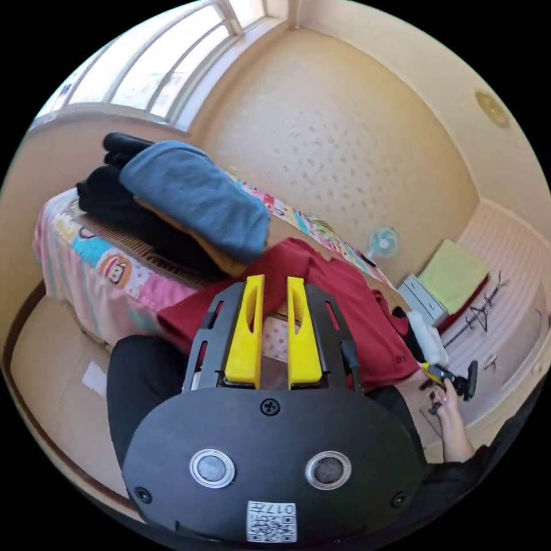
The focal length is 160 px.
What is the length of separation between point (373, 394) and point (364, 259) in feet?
5.412

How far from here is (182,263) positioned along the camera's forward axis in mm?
282

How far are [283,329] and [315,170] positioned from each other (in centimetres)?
181.1

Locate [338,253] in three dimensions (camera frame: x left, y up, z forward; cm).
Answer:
(-50.1, 22.2, 125.6)

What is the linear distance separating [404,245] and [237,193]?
2504 millimetres

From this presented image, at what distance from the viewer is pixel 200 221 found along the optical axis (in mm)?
217

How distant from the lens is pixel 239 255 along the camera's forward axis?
0.849 ft

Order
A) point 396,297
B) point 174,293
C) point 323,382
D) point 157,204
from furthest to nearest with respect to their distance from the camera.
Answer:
point 396,297 → point 174,293 → point 157,204 → point 323,382

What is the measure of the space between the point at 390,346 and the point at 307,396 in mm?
571

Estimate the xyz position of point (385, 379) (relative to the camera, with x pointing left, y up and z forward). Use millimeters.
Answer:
(-343, -310, 388)

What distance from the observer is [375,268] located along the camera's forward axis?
1.702m

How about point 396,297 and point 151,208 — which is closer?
point 151,208

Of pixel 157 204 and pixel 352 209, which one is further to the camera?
pixel 352 209

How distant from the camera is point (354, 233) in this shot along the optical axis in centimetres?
185.5

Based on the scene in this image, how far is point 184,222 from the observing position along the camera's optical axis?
21.0 cm

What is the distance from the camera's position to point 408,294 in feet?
6.605

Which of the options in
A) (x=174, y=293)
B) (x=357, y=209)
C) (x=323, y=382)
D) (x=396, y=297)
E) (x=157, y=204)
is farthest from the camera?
(x=357, y=209)

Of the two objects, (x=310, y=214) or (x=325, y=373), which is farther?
(x=310, y=214)

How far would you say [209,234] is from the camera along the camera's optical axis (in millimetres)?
225

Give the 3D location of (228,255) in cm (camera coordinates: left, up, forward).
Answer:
(8.5, 4.3, 27.0)

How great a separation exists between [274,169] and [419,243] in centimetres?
226.1

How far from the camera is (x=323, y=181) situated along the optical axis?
1.573 meters

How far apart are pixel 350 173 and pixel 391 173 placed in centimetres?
56.1
